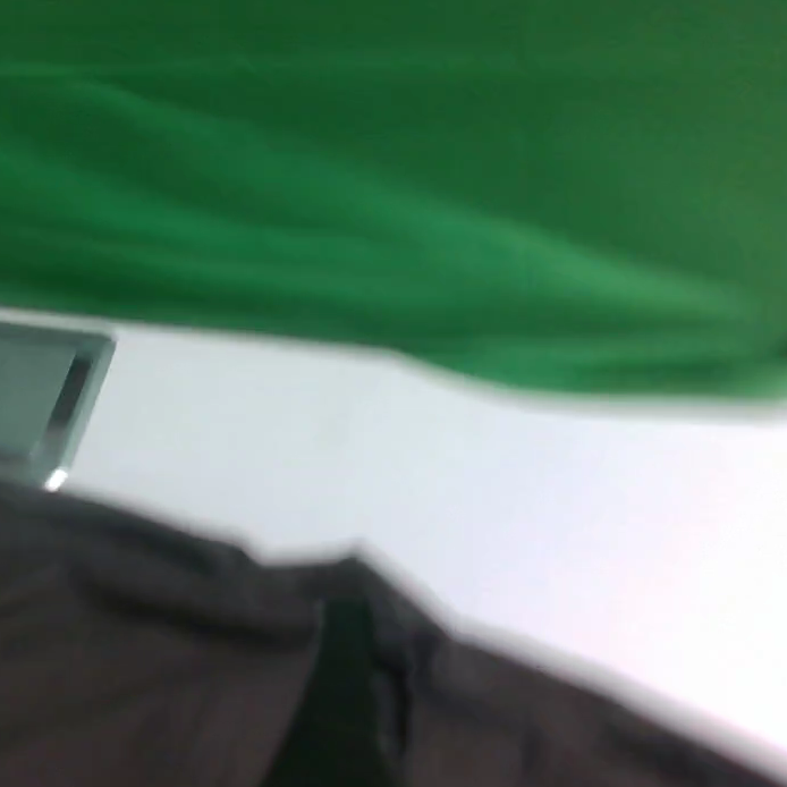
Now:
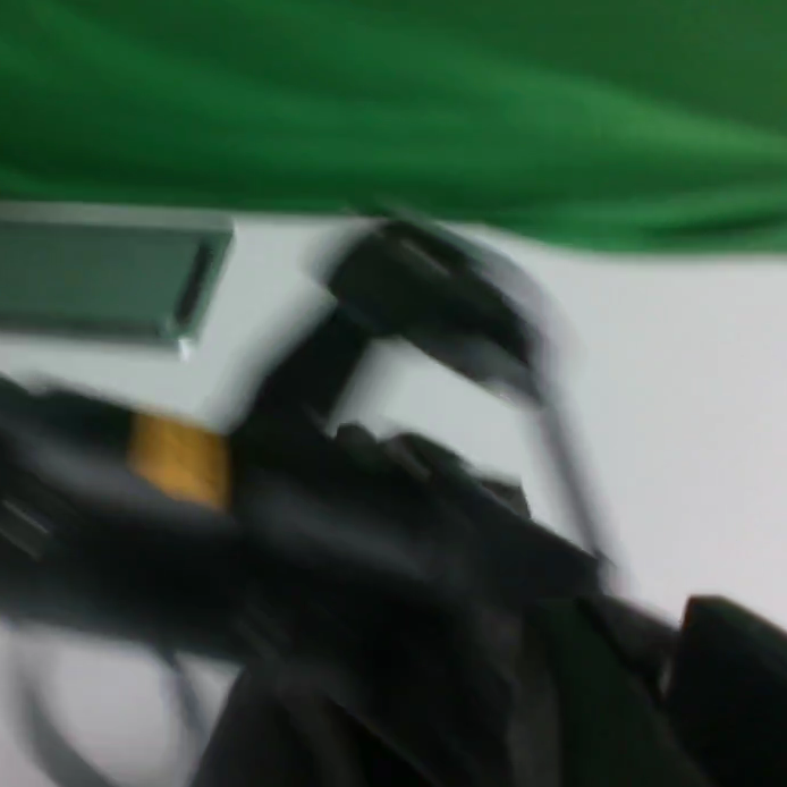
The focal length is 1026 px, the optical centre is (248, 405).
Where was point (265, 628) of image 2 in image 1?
moved
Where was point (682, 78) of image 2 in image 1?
[617, 221]
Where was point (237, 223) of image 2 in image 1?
[119, 332]
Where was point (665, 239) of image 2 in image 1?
[589, 383]
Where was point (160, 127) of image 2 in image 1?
[29, 225]
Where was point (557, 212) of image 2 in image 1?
[474, 345]
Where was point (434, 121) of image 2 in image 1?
[342, 244]
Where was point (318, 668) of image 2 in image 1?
out of view
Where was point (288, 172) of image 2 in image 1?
[176, 282]
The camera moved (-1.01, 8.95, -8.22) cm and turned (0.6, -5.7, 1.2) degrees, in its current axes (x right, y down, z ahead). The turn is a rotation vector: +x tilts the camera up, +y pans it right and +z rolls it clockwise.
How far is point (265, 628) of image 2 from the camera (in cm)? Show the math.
Match in image 1: it moved, so can't triangulate
Estimated depth ≈ 23.6 cm
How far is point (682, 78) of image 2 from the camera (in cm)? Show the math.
Match in image 1: (617, 221)
Lens distortion: small
Corrected for the turn = (617, 221) rotated by (-0.6, 5.7, -1.2) degrees = (732, 215)
Parallax in y = 215 − 78 = 137 px
Pixels from centre = 215 − 405 = -190 px
Depth = (focal length × move down − pixels from centre × move ahead) ÷ parallax = (1026 × 8.95 − (-190) × (-8.22)) ÷ 137 = (9182.7 − 1561.8) ÷ 137 = 7620.9 ÷ 137 = 55.6 cm
